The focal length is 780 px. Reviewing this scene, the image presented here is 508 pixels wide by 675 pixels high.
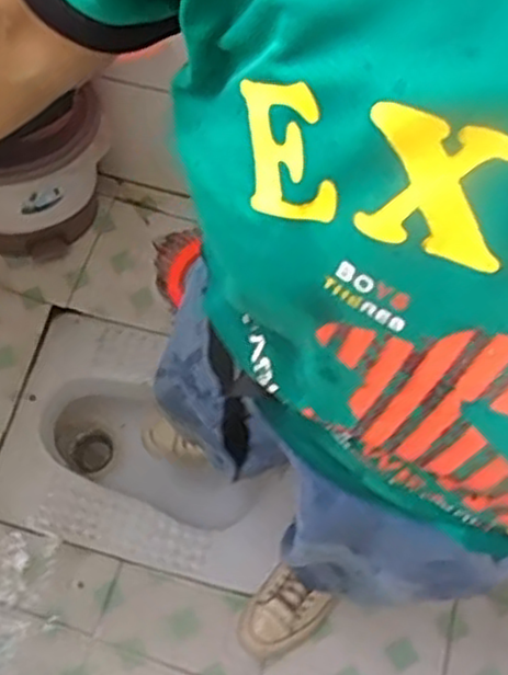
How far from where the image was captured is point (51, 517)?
47.10 inches

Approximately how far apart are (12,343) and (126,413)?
24.9 cm

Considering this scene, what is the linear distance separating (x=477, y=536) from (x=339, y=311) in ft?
0.542

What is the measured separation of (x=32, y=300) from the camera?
1358 millimetres

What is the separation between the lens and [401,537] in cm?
49.9

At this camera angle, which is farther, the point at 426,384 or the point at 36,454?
the point at 36,454

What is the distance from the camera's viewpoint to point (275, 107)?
0.778 feet

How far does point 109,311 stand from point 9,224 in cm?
24.4

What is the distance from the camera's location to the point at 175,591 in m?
1.153

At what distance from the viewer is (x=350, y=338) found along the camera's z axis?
0.279 m

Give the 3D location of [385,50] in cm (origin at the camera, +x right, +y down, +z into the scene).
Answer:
(3.4, -7.5, 20.7)

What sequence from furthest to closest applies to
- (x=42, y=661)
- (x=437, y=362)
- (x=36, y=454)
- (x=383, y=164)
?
(x=36, y=454) → (x=42, y=661) → (x=437, y=362) → (x=383, y=164)

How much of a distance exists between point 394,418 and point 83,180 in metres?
1.090

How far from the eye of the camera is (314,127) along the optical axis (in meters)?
0.232

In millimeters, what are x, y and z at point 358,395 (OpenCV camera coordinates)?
(39, 22, 305)

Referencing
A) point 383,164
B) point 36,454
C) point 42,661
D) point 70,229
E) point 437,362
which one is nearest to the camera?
point 383,164

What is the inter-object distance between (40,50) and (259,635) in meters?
0.953

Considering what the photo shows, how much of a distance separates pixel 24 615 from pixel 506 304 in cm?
106.3

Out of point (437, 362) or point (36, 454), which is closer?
point (437, 362)

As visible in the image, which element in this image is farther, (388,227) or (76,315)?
(76,315)

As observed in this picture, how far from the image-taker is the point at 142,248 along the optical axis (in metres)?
1.418

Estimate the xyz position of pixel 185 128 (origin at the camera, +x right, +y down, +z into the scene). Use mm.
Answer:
(-27, -83, 307)

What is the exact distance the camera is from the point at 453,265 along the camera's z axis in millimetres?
236
